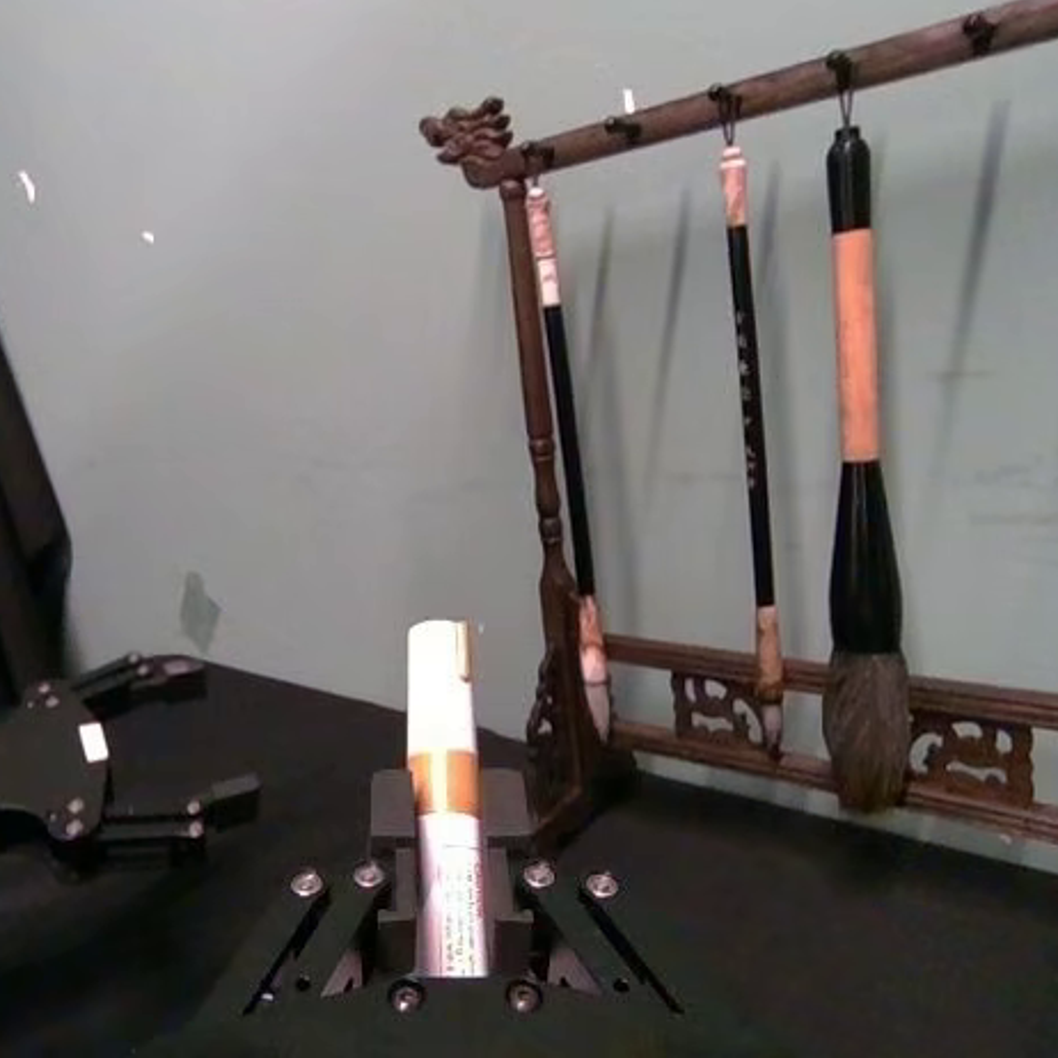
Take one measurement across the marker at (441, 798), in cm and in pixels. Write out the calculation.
True span ≈ 1.1 cm
Endpoints: (414, 800), (478, 797)
Apparent span = √((478 − 414)² + (800 − 797)²) = 64 px
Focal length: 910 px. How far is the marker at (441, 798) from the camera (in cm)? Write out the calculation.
Depth = focal length × true span / apparent span = 910 × 1.1 / 64 = 15.6 cm
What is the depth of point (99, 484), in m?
0.886
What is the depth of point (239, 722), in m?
0.675
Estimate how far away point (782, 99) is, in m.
0.323
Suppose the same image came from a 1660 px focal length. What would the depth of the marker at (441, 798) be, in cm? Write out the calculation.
Depth = focal length × true span / apparent span = 1660 × 1.1 / 64 = 28.5 cm
